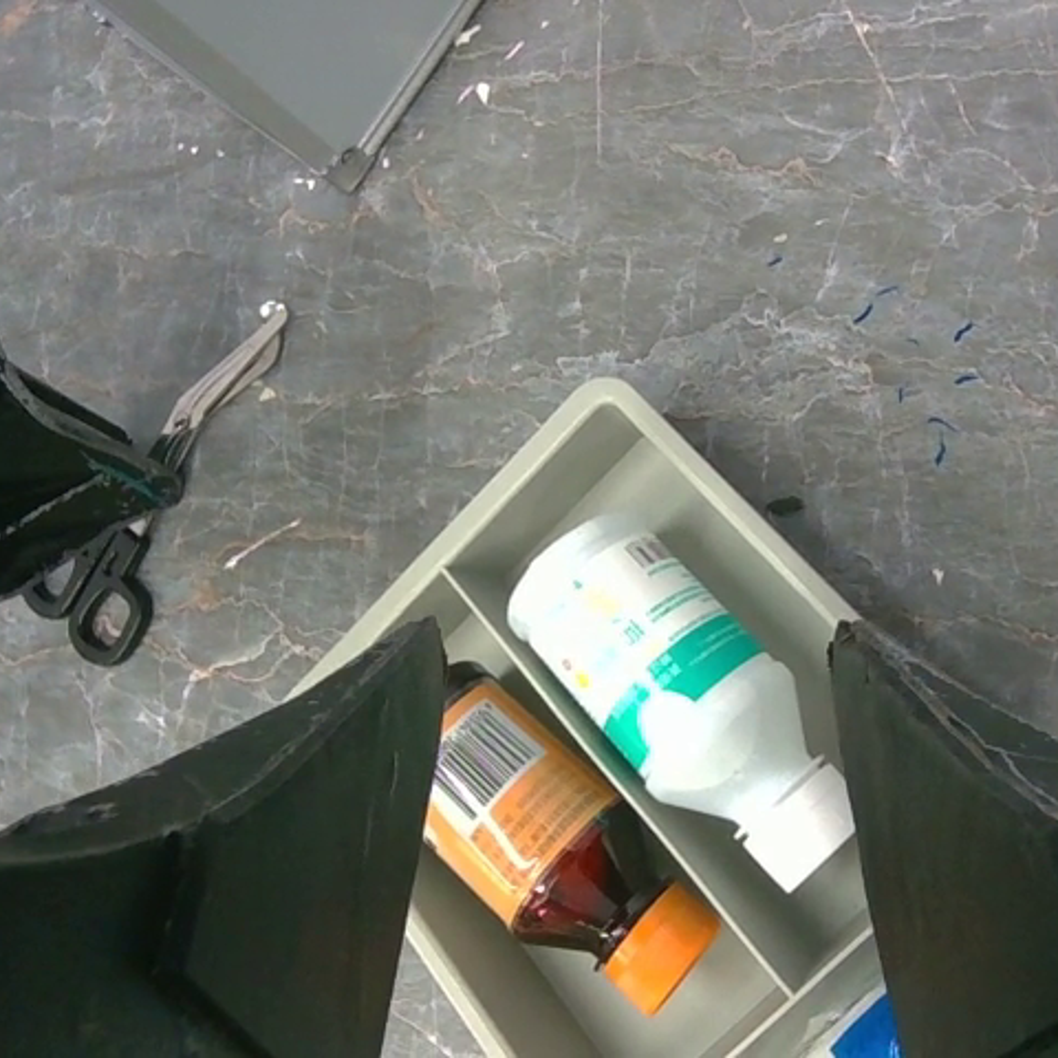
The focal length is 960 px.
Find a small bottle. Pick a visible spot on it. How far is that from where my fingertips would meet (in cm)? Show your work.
Where the fingertips would meet: at (635, 639), depth ≈ 15.0 cm
Small bottle: at (530, 827), depth ≈ 23.2 cm
Forward = object depth - fingertip depth = 23.2 - 15.0 = 8.2 cm
Right of the fingertips ≈ -2.7 cm
Down from the fingertips ≈ 5.5 cm
Straight-line distance = √(forward² + right² + down²) = √(8.2² + (-2.7)² + 5.5²) = 10.2 cm
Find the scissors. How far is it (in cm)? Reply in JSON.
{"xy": [102, 583], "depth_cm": 34.3}
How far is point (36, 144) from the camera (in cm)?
39.5
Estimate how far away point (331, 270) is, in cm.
33.4
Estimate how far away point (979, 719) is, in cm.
10.1
